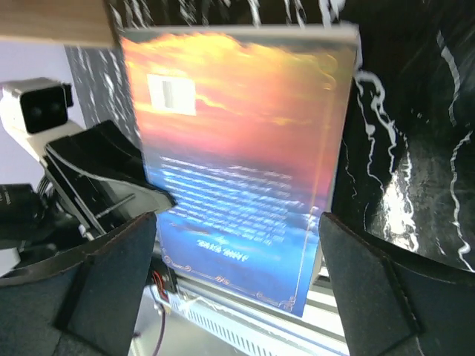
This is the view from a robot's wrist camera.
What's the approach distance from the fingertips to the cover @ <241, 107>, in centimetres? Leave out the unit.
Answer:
6
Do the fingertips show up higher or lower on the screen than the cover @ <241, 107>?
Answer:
Lower
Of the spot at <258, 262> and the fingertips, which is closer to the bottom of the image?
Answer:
The spot at <258, 262>
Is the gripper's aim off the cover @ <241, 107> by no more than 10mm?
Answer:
No
